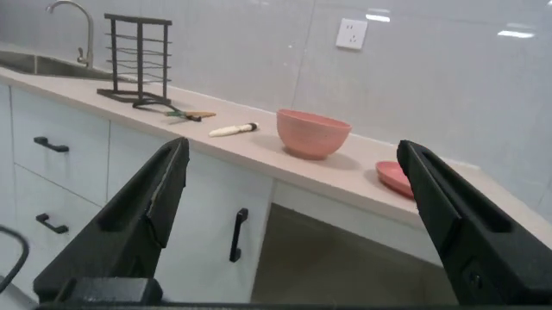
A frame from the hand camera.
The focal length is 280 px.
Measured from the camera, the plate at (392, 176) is 0.51 m away.
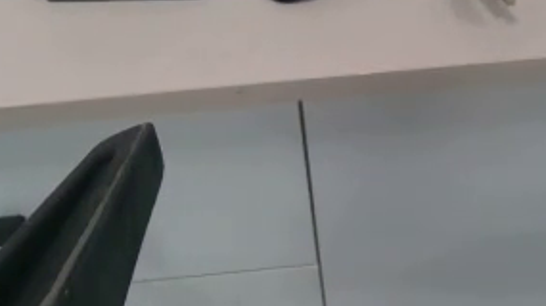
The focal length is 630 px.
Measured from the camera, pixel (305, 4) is 0.43 m away.
